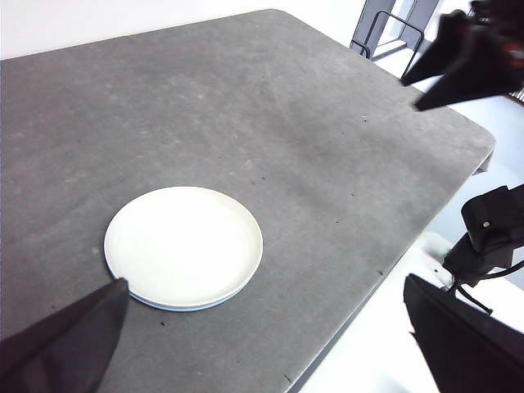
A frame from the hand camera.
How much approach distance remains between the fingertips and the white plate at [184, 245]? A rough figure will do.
36 centimetres
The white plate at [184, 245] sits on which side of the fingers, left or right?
left
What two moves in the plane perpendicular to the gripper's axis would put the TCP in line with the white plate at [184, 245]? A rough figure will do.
left 12 centimetres, then down 17 centimetres
